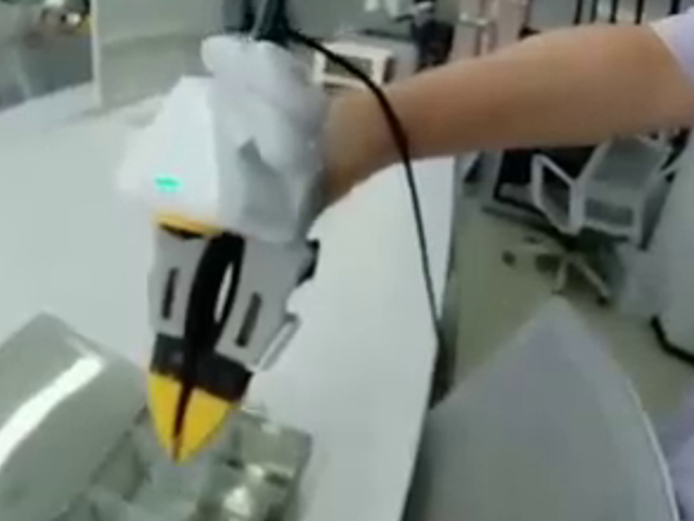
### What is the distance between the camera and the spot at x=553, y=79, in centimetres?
Somewhere near 25.4 cm.

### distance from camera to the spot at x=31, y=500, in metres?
Close to 0.233 m.

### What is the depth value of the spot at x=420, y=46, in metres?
Its depth is about 5.081 m.

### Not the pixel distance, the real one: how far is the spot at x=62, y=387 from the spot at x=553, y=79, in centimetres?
Roughly 37.4 cm in a straight line.

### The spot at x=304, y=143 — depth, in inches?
Depth: 6.9 in.

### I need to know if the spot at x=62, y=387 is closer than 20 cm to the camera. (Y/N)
N

